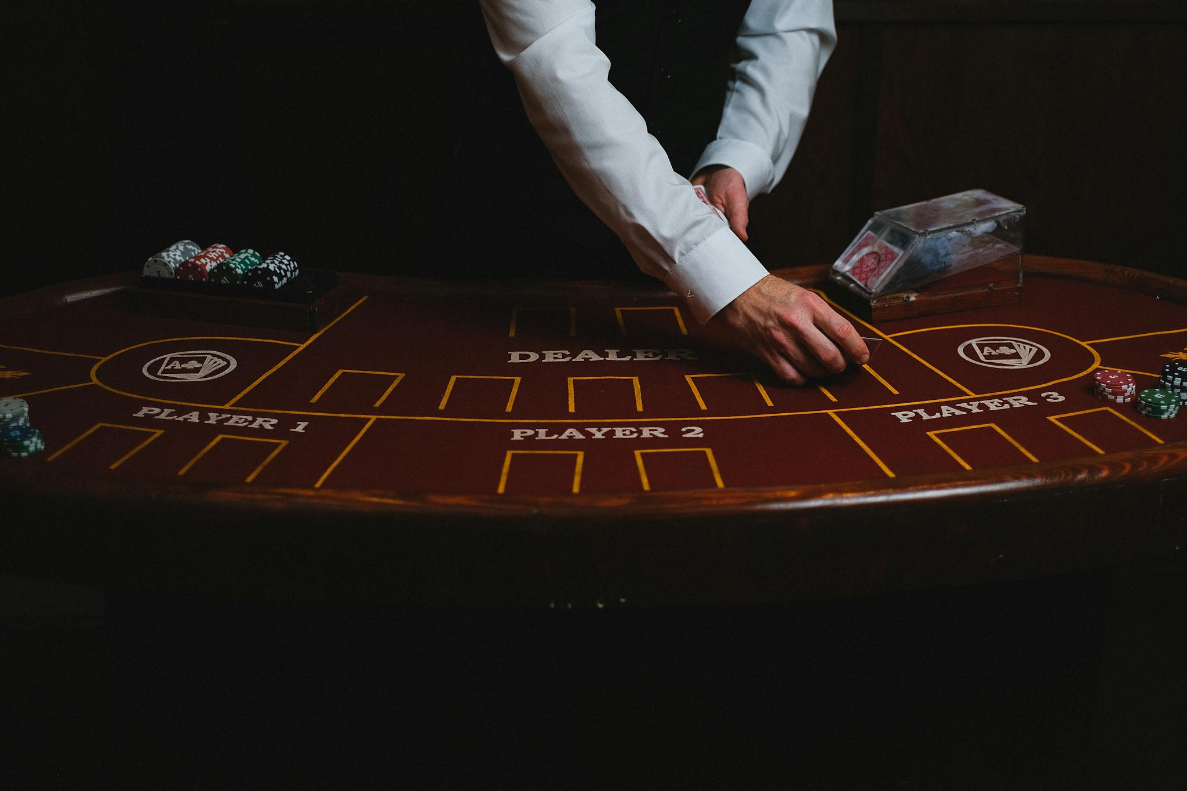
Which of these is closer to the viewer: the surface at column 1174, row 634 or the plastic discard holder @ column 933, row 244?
plastic discard holder @ column 933, row 244
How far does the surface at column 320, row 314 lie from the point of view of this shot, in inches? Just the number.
63.4
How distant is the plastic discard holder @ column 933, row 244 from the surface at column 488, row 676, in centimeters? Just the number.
68.9
